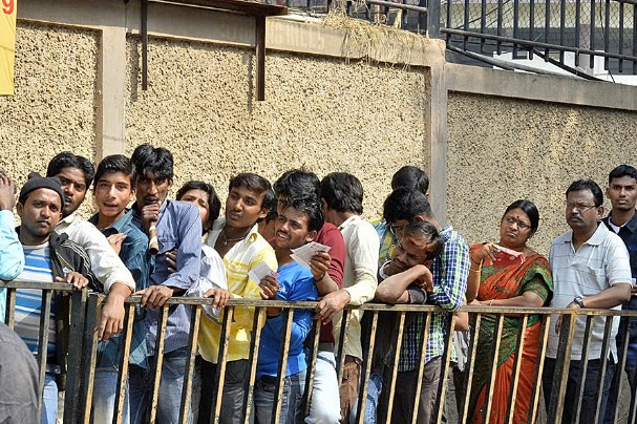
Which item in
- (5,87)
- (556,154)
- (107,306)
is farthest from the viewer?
(556,154)

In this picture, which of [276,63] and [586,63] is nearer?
[276,63]

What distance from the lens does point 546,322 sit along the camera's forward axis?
25.1ft

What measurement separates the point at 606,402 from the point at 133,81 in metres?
3.58

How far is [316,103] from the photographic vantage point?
913 cm

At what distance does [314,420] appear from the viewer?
21.7 feet

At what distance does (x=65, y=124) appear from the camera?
7784 mm

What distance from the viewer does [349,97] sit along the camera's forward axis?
30.7 ft

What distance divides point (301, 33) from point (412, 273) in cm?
266

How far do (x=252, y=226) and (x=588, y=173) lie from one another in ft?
15.5

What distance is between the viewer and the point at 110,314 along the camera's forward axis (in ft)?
19.0

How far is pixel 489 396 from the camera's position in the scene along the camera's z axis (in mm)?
7453

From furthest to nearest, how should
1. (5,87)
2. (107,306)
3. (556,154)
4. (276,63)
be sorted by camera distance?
1. (556,154)
2. (276,63)
3. (5,87)
4. (107,306)

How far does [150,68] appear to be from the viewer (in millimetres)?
8186

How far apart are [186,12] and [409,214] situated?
2107mm

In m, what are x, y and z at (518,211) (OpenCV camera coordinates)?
(1.24, 0.00, 8.36)

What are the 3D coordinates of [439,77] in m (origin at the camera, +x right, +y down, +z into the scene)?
(0.88, -0.99, 9.83)

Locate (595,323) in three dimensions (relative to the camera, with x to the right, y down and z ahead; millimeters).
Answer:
(1703, 689, 8286)

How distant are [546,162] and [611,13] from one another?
5.13 ft

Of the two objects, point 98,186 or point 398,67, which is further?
point 398,67

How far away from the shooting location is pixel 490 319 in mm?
7848

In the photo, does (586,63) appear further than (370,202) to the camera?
Yes

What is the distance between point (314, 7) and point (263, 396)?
11.7 feet
